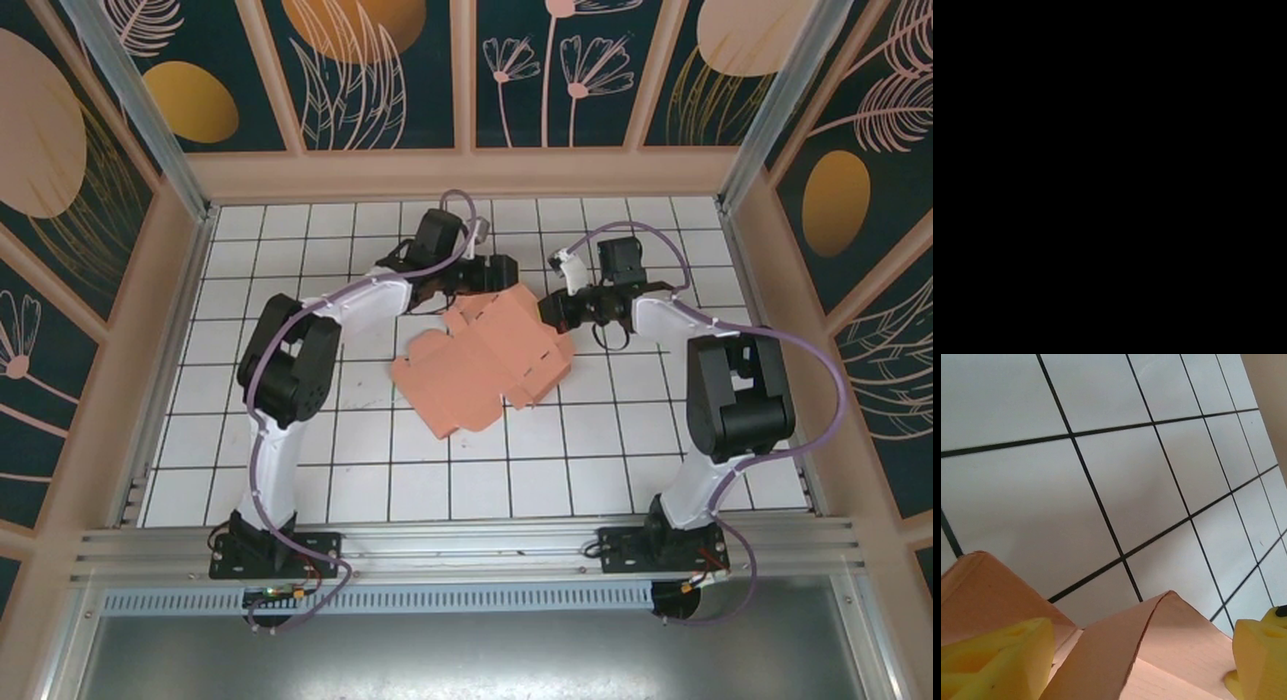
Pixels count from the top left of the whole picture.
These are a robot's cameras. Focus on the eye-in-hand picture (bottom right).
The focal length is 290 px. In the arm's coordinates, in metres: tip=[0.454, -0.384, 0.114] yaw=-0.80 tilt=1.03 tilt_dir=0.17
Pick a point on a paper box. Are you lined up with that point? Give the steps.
Paper box: pixel (1177, 643)
Spot straight below the gripper: (1024, 627)
Error right in the image ≈ 0.028 m
Error up in the image ≈ -0.005 m
Image right, in the arm's axes = (cos(yaw), sin(yaw)) = (cos(-0.80), sin(-0.80)) = (0.697, -0.717)
Image up, in the arm's axes = (-sin(yaw), cos(yaw)) = (0.717, 0.697)
Move = error right * image right + error up * image up = 0.028 * (0.697, -0.717) + (-0.005) * (0.717, 0.697) = (0.016, -0.024) m
Goal = tip + move = (0.454, -0.384) + (0.016, -0.024) = (0.470, -0.408) m
Distance to move = sqrt(0.016^2 + (-0.024)^2) = 0.029 m
Lined up (within 0.02 m)? 0.029 >= 0.02, so no
